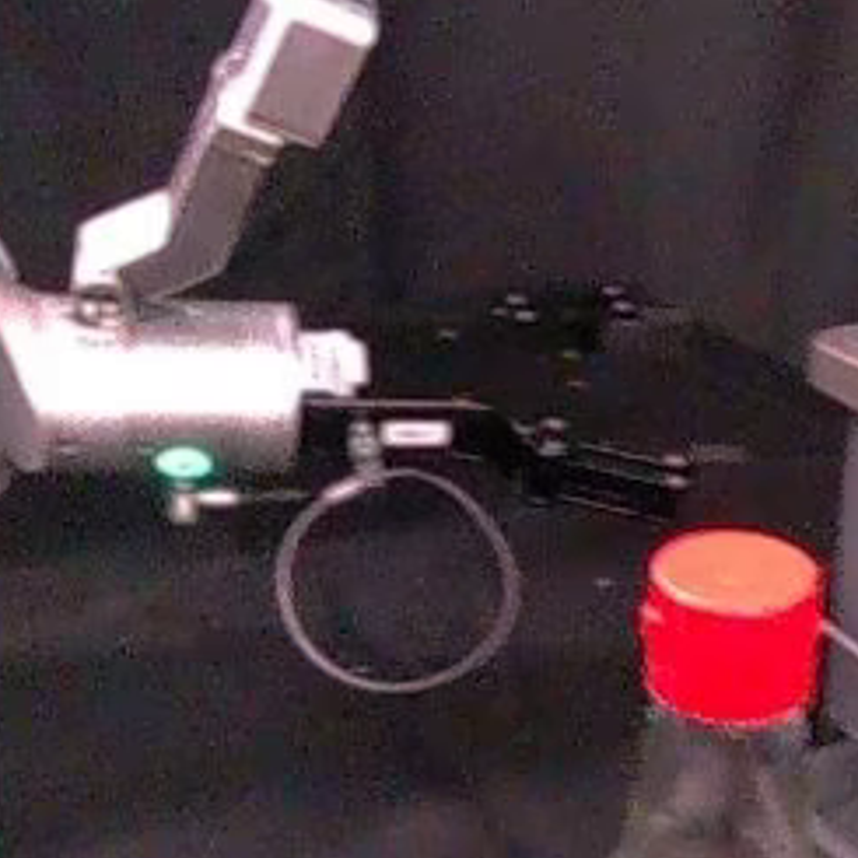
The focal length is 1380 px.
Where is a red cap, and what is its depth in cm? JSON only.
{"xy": [733, 604], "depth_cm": 22.5}
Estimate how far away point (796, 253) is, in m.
1.01
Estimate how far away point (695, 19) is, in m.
0.93
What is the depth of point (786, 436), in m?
0.75
